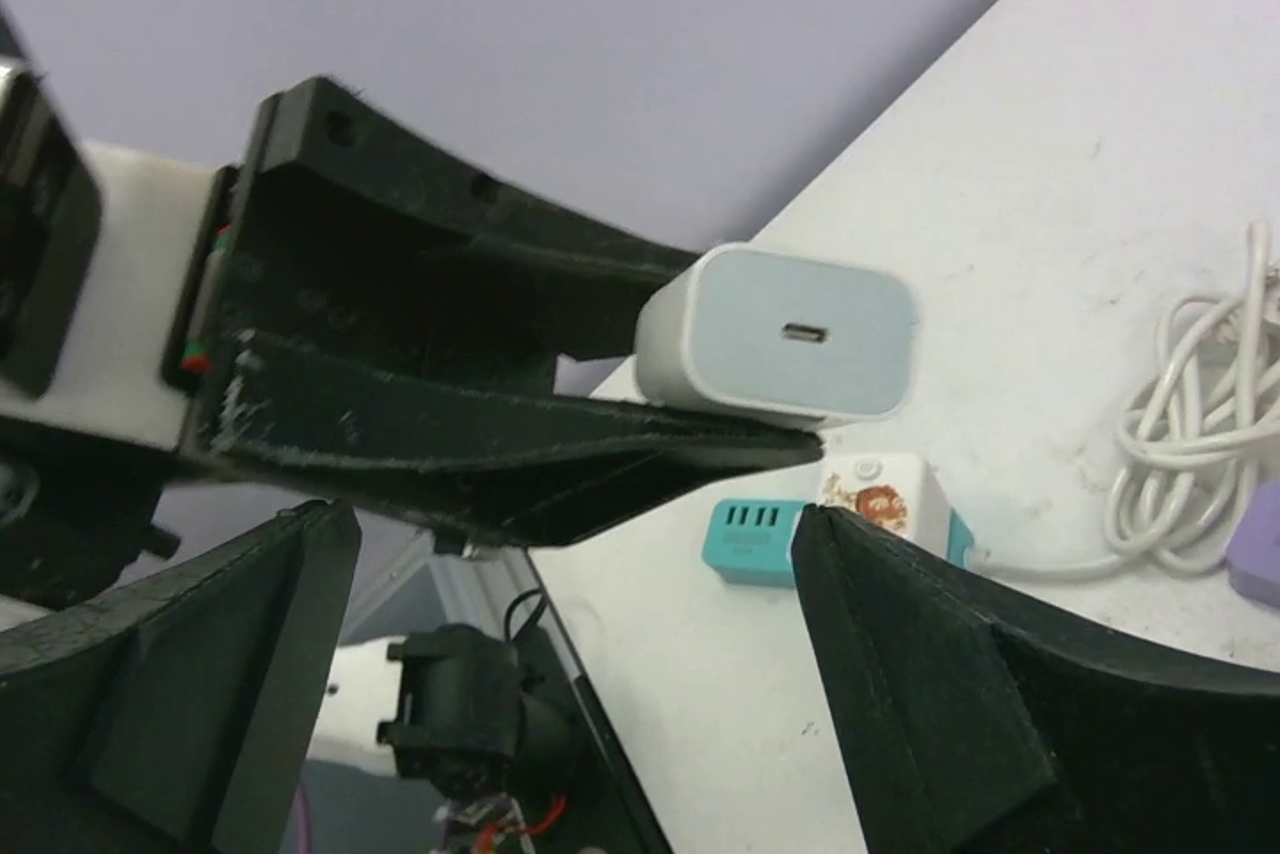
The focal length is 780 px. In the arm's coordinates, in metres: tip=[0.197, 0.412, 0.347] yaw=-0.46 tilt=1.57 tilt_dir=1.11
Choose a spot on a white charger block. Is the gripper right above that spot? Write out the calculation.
White charger block: pixel (774, 333)
Where the gripper would land: (1005, 838)
Offset right in the picture ≈ 0.048 m (measured parallel to the ground, though from here the point appears left of the landing spot)
Offset up in the picture ≈ 0.015 m
Picture right, in the arm's axes = (cos(yaw), sin(yaw)) = (cos(-0.46), sin(-0.46)) = (0.896, -0.444)
Picture up, in the arm's axes = (-sin(yaw), cos(yaw)) = (0.444, 0.896)
Move = offset right × picture right + offset up × picture up = 0.048 × (0.896, -0.444) + 0.015 × (0.444, 0.896) = (0.050, -0.008) m
Target = tip + move = (0.197, 0.412) + (0.050, -0.008) = (0.247, 0.404) m
Distance to move = √(0.050² + (-0.008)²) = 0.051 m
Lined up (within 0.02 m)? 0.051 ≥ 0.02, so no
